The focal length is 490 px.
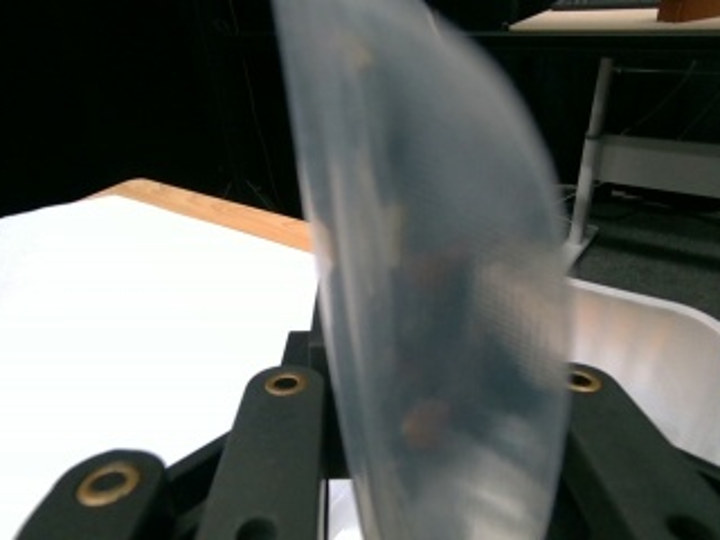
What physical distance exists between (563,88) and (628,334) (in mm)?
1625

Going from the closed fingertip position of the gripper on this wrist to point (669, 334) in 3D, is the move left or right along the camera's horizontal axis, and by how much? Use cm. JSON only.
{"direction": "right", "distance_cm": 12.2}

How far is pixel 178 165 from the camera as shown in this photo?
1.50 meters

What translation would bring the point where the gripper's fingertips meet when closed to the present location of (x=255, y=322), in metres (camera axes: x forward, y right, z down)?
(0.257, -0.088, 0.033)

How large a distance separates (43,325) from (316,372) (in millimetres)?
399

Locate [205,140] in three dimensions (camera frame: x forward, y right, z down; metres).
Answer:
(1.547, -0.489, -0.410)

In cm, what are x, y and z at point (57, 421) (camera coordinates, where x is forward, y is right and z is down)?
(30.1, -18.8, 9.4)

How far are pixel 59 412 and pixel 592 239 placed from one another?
1.70m

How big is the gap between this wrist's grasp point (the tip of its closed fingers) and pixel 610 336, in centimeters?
15.2

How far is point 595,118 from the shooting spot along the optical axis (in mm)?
1405

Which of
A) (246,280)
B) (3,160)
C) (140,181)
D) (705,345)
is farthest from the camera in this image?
(3,160)

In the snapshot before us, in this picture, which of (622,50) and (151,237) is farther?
(622,50)

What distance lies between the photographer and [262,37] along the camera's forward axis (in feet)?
4.28

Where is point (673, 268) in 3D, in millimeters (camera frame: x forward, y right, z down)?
(1519, 979, -4)

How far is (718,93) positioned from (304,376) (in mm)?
1870

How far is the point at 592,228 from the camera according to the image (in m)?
1.69

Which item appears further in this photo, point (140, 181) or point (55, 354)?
point (140, 181)

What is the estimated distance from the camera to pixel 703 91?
1.48 metres

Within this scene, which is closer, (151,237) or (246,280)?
(246,280)

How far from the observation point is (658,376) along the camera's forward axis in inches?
8.37

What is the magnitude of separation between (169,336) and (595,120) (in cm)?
141.2

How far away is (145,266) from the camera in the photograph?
0.46 metres

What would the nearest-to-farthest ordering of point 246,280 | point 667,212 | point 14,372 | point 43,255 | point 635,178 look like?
1. point 14,372
2. point 246,280
3. point 43,255
4. point 635,178
5. point 667,212

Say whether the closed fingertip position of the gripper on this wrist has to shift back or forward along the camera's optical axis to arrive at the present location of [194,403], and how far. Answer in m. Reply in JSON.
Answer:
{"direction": "forward", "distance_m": 0.193}

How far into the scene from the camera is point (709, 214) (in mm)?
1750

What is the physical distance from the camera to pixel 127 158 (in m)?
1.36

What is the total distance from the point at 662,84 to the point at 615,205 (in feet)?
1.59
